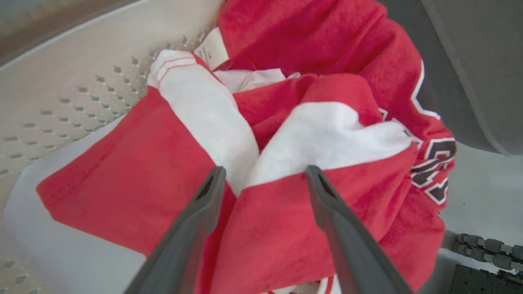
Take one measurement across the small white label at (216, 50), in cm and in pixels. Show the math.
Actual size ≈ 2.4 cm
Endpoints: (204, 38), (226, 61)
Size in pixels = √((226 - 204)² + (61 - 38)²) = 32 px
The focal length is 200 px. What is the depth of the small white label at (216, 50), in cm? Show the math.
Depth = focal length · actual size / size in pixels = 200 · 2.4 / 32 = 15.0 cm
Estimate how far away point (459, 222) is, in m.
0.413
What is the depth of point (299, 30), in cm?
13.4
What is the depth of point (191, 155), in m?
0.116
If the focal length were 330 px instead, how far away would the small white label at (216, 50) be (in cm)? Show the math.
Depth = focal length · actual size / size in pixels = 330 · 2.4 / 32 = 24.8 cm
